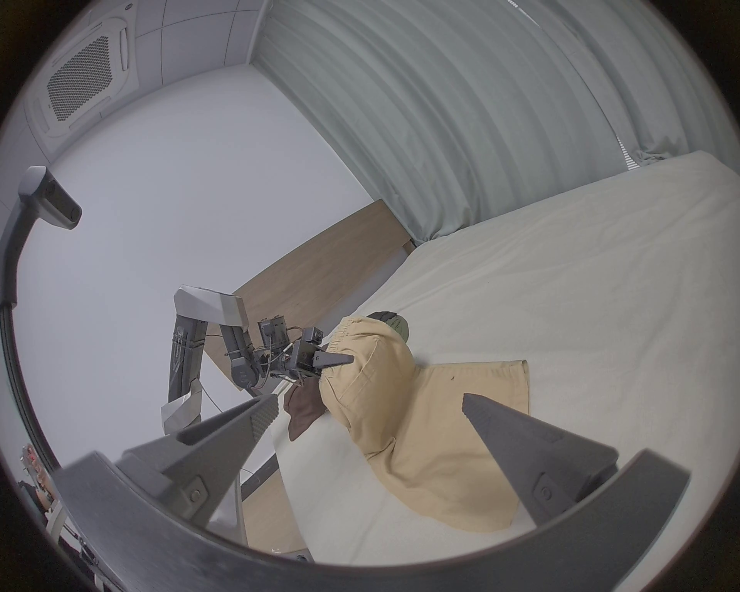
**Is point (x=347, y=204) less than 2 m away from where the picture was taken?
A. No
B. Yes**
B

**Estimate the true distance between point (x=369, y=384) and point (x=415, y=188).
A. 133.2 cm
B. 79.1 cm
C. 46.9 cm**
A

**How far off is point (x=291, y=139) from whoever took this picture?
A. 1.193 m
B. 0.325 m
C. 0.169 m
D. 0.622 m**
A

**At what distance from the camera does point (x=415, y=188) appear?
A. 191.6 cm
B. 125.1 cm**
B

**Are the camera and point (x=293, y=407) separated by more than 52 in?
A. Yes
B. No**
B

